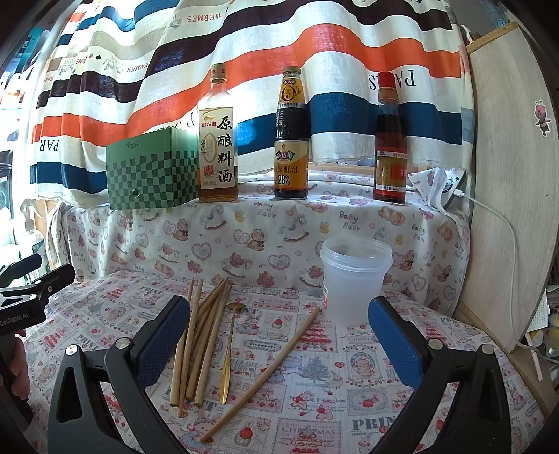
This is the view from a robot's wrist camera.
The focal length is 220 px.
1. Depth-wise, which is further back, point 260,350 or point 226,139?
point 226,139
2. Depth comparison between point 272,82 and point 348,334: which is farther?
point 272,82
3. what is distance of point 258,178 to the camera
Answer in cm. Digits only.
41.8
